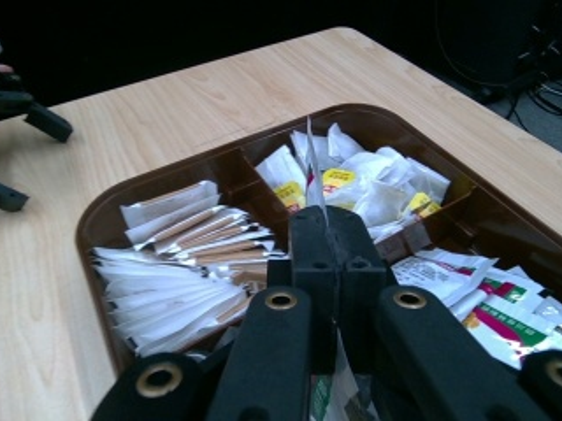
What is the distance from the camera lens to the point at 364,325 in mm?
80

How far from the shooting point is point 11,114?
0.358 metres

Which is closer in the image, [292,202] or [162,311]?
[162,311]

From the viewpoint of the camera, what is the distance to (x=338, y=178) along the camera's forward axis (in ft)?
0.941

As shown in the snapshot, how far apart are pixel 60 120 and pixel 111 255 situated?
8.27 inches

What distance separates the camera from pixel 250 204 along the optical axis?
12.43 inches

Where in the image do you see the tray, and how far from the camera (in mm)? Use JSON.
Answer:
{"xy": [183, 179], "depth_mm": 282}

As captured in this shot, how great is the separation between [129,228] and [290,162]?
12.7 centimetres

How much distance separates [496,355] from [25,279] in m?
0.317

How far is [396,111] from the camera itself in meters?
0.423

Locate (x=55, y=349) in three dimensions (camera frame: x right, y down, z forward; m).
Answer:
(-0.147, 0.091, 0.251)

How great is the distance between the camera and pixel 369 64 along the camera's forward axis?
492mm

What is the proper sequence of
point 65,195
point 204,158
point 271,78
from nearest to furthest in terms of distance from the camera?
point 204,158, point 65,195, point 271,78

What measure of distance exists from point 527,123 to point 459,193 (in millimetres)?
1475

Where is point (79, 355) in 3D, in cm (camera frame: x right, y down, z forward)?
(-13.0, 9.4, 24.8)

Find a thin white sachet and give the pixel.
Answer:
(311,172)

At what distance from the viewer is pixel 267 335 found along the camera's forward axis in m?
0.061

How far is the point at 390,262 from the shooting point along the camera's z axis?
266 millimetres

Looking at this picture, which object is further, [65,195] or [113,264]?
[65,195]
